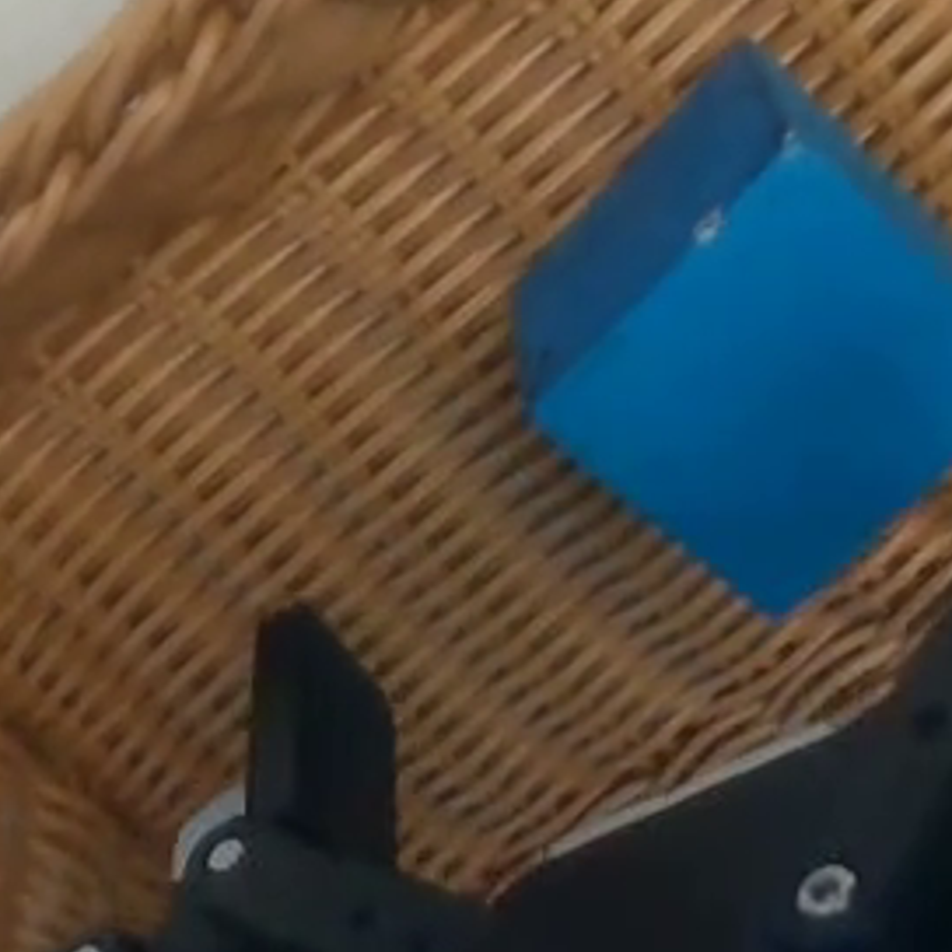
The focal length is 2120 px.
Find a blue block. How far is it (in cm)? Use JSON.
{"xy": [764, 344], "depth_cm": 27.9}
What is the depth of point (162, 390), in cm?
34.0
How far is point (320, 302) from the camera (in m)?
0.333
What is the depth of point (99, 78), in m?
0.264
